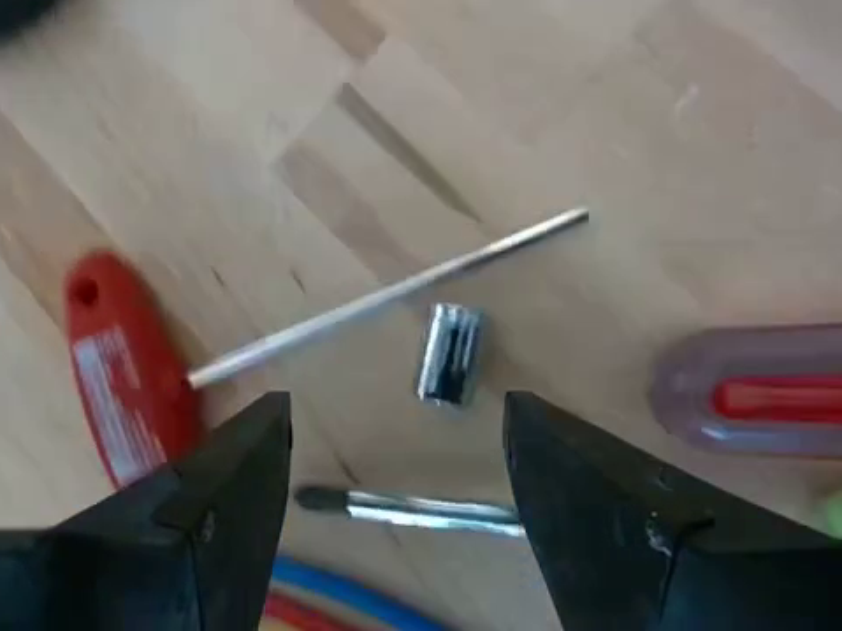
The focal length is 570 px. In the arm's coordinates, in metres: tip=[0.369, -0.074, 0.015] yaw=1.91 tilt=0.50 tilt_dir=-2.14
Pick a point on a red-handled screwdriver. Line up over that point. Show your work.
Red-handled screwdriver: at (790, 394)
Going straight down, the gripper lands at: (429, 405)
Error right in the image ≈ 0.065 m
Error up in the image ≈ 0.006 m
Image right, in the arm's axes = (cos(yaw), sin(yaw)) = (cos(1.91), sin(1.91)) = (-0.333, 0.943)
Image up, in the arm's axes = (-sin(yaw), cos(yaw)) = (-0.943, -0.333)
Move = error right * image right + error up * image up = 0.065 * (-0.333, 0.943) + 0.006 * (-0.943, -0.333) = (-0.027, 0.059) m
New position = tip + move = (0.369, -0.074) + (-0.027, 0.059) = (0.342, -0.015) m
Distance to move = sqrt((-0.027)^2 + 0.059^2) = 0.065 m
Already lined up (within 0.02 m)? 0.065 >= 0.02, so no
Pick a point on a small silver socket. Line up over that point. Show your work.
Small silver socket: at (450, 355)
Going straight down, the gripper lands at: (429, 405)
Error right in the image ≈ 0.006 m
Error up in the image ≈ 0.012 m
Image right, in the arm's axes = (cos(yaw), sin(yaw)) = (cos(1.91), sin(1.91)) = (-0.333, 0.943)
Image up, in the arm's axes = (-sin(yaw), cos(yaw)) = (-0.943, -0.333)
Move = error right * image right + error up * image up = 0.006 * (-0.333, 0.943) + 0.012 * (-0.943, -0.333) = (-0.013, 0.002) m
New position = tip + move = (0.369, -0.074) + (-0.013, 0.002) = (0.356, -0.072) m
Distance to move = sqrt((-0.013)^2 + 0.002^2) = 0.013 m
Already lined up (within 0.02 m)? 0.013 < 0.02, so yes
